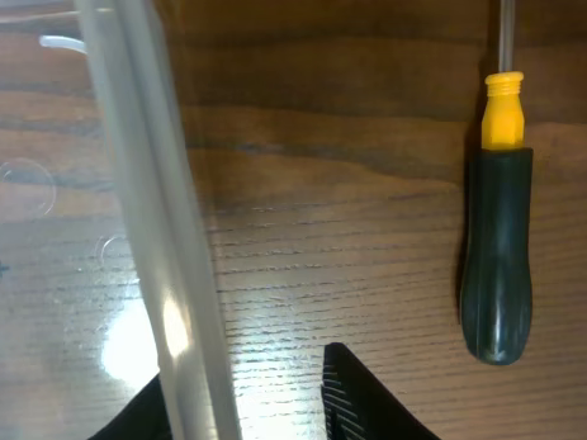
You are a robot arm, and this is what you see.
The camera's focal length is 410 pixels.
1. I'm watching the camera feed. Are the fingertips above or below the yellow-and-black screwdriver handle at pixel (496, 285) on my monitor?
below
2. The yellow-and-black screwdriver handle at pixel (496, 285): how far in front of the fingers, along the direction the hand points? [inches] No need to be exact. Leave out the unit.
2
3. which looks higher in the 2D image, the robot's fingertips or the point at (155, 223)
the point at (155, 223)
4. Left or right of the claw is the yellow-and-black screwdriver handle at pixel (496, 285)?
right
